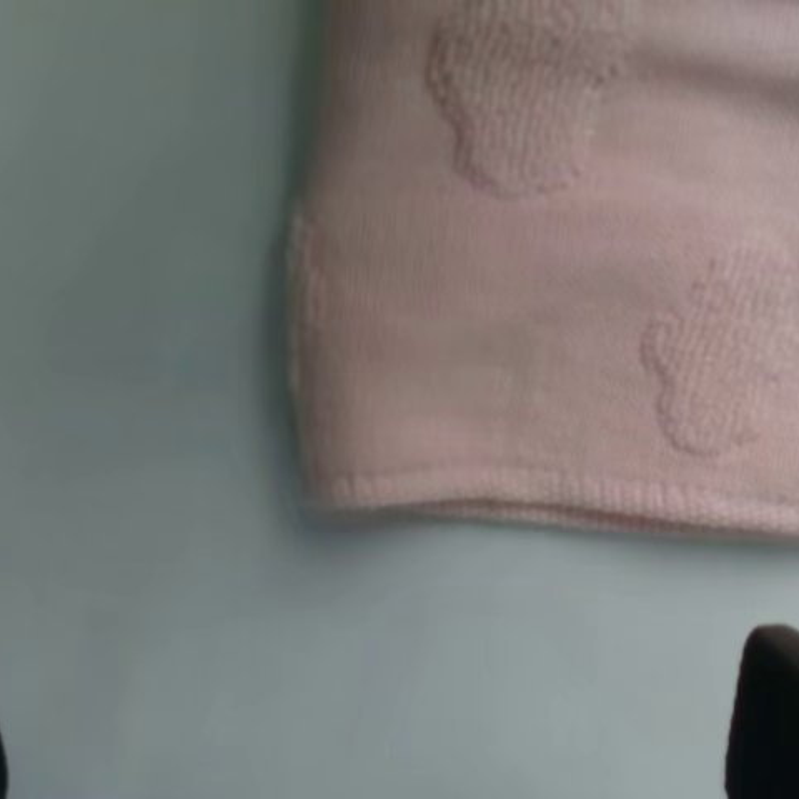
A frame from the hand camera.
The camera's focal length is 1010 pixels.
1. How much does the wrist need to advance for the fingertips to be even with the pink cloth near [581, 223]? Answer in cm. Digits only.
7.1
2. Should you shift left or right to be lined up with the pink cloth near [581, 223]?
right
